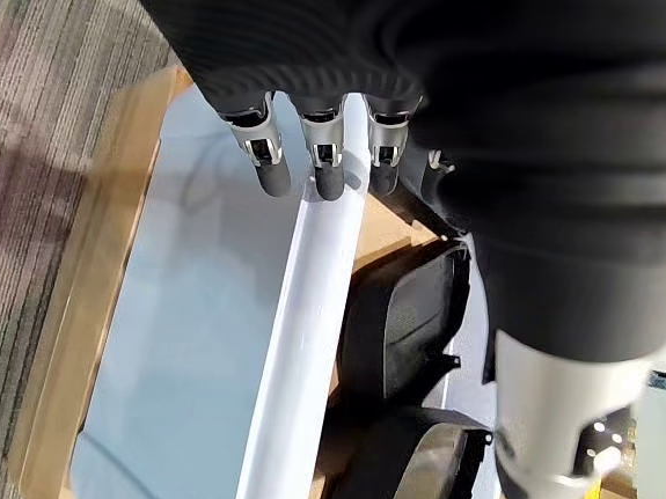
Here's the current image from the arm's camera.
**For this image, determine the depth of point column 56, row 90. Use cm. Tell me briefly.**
In this image, the depth of point column 56, row 90 is roughly 54.3 cm.

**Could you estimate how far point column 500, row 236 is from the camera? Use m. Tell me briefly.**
The distance from the camera to point column 500, row 236 is 0.061 m.

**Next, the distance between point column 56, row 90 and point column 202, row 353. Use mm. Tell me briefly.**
The straight-line distance between point column 56, row 90 and point column 202, row 353 is 504 mm.

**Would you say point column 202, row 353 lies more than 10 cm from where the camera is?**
Yes

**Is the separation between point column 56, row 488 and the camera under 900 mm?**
Yes

